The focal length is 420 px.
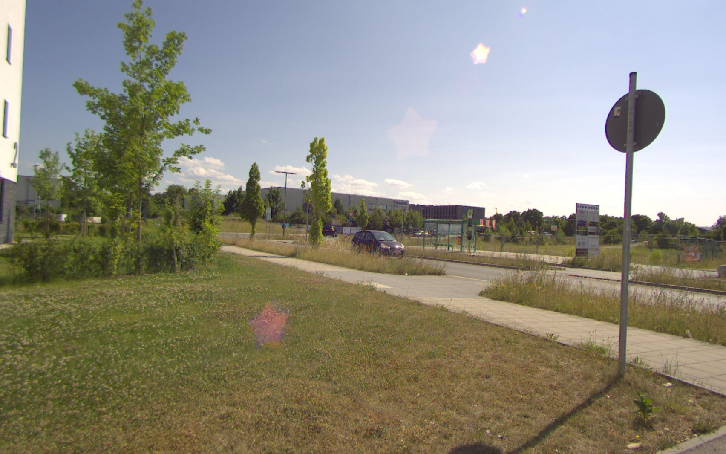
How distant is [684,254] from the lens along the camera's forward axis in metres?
27.0

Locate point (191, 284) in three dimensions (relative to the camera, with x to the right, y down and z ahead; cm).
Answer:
(-329, 106, 800)

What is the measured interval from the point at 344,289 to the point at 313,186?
13649 mm

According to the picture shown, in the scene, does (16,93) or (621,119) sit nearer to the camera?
(621,119)

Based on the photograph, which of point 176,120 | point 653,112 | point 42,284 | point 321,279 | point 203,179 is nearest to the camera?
point 653,112

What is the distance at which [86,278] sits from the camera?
8646 millimetres

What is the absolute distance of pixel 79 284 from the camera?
8.12m

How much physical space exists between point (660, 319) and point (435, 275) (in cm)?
734

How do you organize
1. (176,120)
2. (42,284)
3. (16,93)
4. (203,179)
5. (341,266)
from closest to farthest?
(42,284) → (176,120) → (203,179) → (341,266) → (16,93)

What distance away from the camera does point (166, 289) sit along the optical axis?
7472 millimetres

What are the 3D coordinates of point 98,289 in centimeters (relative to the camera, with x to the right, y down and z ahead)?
(-464, 106, 731)

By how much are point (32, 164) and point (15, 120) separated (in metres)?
13.4

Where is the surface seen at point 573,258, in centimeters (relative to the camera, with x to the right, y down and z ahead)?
(1192, 171, 2395)

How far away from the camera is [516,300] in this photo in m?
9.42

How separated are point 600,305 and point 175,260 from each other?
957 centimetres

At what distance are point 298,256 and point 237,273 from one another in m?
9.23

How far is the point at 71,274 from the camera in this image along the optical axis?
899cm

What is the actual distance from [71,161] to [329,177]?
18.2 meters

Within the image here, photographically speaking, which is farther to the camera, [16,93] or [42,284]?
[16,93]

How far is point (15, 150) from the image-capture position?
21.1m

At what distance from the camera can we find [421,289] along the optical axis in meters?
10.2

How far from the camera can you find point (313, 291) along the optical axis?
8.17 m

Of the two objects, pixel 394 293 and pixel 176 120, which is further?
pixel 176 120
